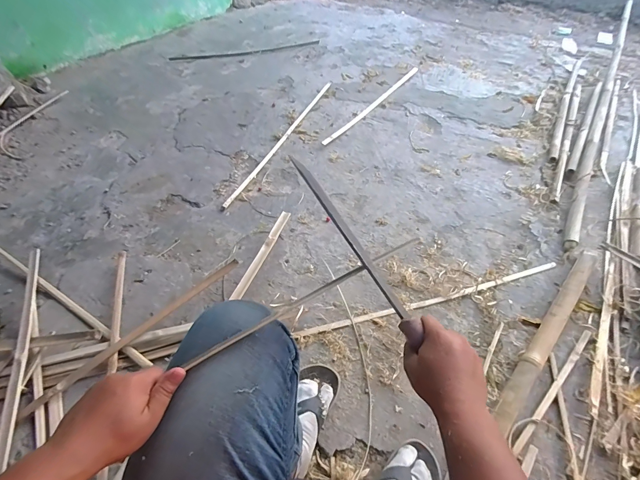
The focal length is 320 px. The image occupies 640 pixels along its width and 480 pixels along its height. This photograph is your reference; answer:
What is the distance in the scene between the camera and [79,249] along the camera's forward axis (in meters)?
1.096

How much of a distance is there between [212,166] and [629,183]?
1.647 m

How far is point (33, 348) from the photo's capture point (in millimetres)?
835

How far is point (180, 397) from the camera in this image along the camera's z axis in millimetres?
395

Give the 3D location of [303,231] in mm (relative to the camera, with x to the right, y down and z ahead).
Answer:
(-55, -28, 1119)

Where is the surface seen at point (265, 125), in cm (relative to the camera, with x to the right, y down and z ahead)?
(-26.7, -55.7, 158.6)

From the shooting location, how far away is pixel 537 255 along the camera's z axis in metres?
1.049

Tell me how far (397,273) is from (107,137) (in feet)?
4.902

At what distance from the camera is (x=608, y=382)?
2.592 ft

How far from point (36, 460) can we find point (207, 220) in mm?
907

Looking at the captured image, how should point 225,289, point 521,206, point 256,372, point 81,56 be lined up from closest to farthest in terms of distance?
point 256,372
point 225,289
point 521,206
point 81,56

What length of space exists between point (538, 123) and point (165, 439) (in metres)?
1.904

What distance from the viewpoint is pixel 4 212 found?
1215 millimetres

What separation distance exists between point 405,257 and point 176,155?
1.084 metres

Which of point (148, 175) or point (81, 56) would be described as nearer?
point (148, 175)

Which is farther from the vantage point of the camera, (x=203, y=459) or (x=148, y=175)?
(x=148, y=175)

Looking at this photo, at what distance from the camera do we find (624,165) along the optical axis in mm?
1339

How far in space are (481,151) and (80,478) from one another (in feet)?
5.206

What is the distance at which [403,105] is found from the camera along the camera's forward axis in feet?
5.704

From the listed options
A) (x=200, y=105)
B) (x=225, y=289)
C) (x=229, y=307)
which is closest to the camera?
(x=229, y=307)

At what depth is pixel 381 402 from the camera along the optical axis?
77.5 centimetres

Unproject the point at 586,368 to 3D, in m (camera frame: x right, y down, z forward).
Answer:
(0.661, 0.319, 0.806)

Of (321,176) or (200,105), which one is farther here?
(200,105)
